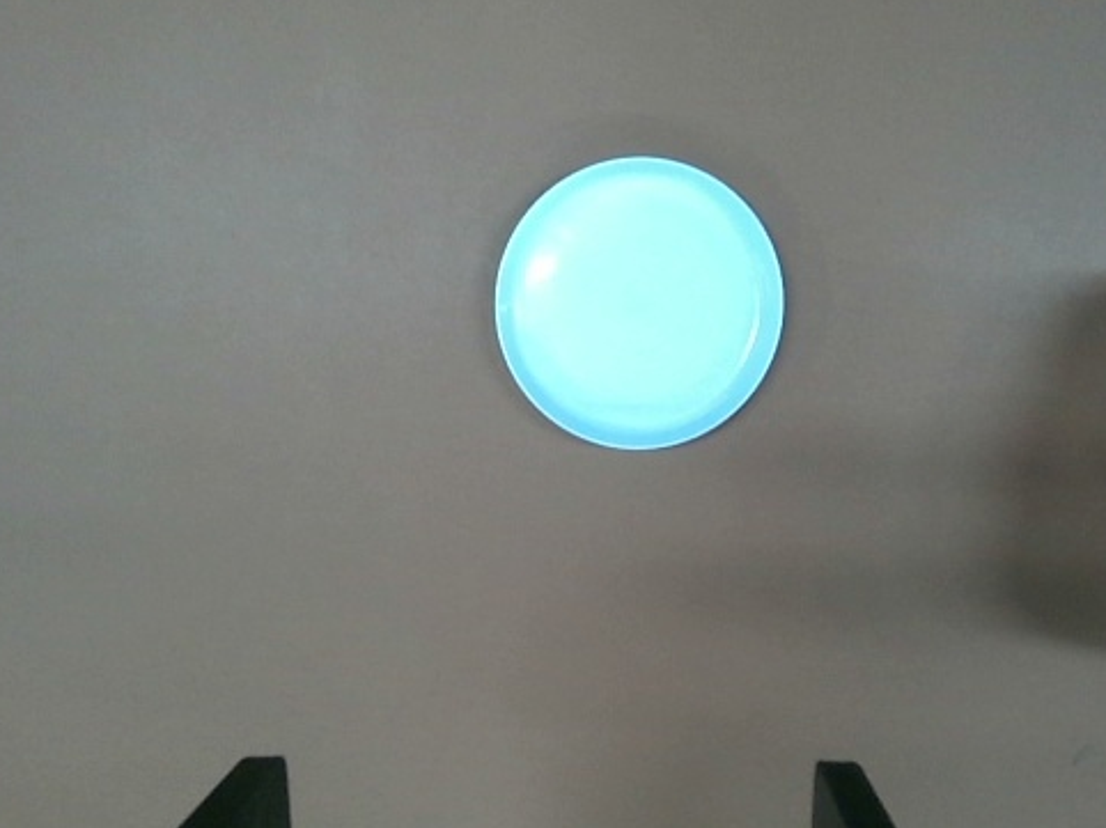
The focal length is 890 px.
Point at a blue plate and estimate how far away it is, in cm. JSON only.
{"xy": [636, 276], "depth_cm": 58.4}
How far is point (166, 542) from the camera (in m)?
0.62
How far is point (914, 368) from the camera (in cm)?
59.8
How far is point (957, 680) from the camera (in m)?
0.63
